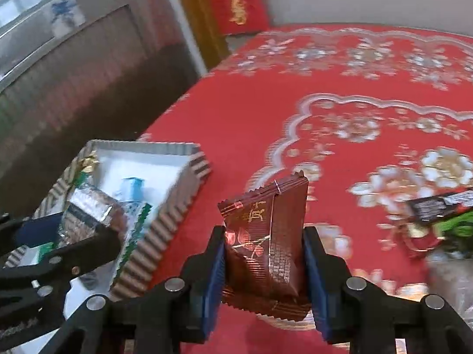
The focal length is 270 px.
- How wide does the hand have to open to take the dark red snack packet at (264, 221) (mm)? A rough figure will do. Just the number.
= 31
